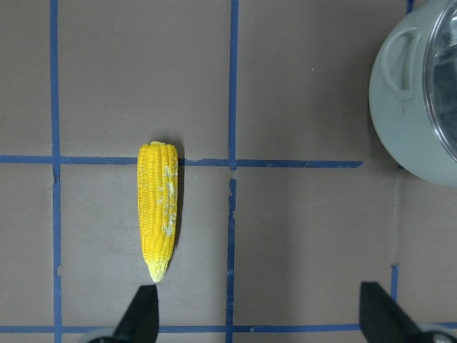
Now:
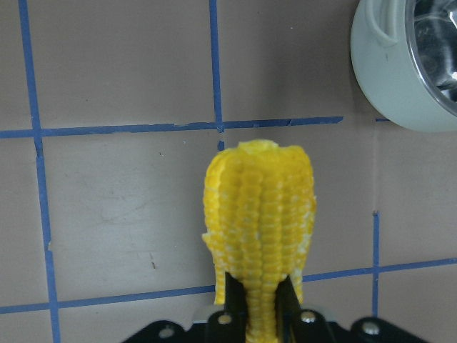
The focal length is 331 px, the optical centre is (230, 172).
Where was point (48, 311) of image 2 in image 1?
[53, 334]
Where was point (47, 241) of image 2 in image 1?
[57, 265]
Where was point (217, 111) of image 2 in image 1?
[231, 148]
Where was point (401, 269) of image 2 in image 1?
hidden
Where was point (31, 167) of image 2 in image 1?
[48, 193]
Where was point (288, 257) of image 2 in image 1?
moved
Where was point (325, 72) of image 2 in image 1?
[346, 115]
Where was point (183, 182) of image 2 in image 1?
[192, 217]
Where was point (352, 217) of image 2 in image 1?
[367, 267]
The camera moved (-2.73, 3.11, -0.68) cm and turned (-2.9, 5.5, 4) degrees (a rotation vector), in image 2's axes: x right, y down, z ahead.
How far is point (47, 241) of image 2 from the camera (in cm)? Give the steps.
Same point in image 1: (57, 265)
Lens distortion: small
With the camera's turn undone = (57, 265) rotated by (2.9, -5.5, -4) degrees = (24, 265)
Parallax in y = 265 − 241 = 24 px
Pixels from centre = 265 − 172 = 93 px
Depth = (focal length × move down − pixels from centre × move ahead) ÷ parallax = (331 × 3.11 − 93 × (-0.68)) ÷ 24 = (1029.41 − (-63.24)) ÷ 24 = 1092.65 ÷ 24 = 45.5 cm
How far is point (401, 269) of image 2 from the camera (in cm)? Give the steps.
Same point in image 1: hidden, so can't triangulate
Depth ≈ 53.3 cm
